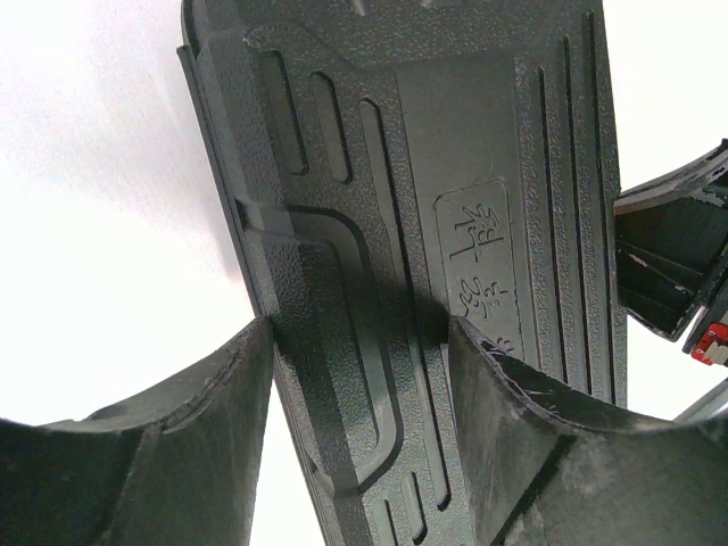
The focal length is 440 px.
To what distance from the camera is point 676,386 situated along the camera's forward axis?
309 mm

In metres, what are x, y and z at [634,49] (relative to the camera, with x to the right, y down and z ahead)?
(0.142, -0.120, 0.234)

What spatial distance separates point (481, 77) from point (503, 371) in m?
0.09

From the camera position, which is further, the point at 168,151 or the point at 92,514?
the point at 168,151

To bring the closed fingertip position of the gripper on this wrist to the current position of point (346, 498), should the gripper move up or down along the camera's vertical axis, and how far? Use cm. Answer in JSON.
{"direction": "down", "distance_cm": 5.1}

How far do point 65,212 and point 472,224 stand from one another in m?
0.14

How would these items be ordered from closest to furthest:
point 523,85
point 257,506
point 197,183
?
1. point 523,85
2. point 197,183
3. point 257,506

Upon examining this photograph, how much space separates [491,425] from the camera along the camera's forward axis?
93 mm

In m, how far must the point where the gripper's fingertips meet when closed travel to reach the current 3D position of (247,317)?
0.06

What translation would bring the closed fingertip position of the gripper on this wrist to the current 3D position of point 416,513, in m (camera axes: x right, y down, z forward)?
(0.019, 0.063, 0.001)

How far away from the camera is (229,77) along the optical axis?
0.338 ft

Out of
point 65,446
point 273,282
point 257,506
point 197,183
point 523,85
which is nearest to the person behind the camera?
point 65,446

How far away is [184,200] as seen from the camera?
16.4 centimetres

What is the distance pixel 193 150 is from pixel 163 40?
0.04m

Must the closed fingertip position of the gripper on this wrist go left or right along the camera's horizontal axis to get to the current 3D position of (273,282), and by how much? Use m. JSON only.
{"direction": "left", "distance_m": 0.023}

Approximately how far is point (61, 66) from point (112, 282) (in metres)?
0.07

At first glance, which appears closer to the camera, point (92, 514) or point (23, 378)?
point (92, 514)

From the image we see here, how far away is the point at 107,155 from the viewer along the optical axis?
0.15m

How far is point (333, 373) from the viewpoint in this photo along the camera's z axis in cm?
12.5

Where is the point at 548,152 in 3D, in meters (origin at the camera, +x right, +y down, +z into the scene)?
(0.061, -0.040, 0.148)

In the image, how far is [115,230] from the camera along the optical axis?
15.7cm

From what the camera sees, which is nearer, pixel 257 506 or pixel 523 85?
pixel 523 85

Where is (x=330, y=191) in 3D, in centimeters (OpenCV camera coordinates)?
(-1.0, -2.1, 11.6)

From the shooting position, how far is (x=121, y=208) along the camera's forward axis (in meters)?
0.16

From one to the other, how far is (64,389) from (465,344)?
5.72 inches

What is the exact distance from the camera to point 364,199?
0.12 m

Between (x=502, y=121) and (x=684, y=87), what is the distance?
192 millimetres
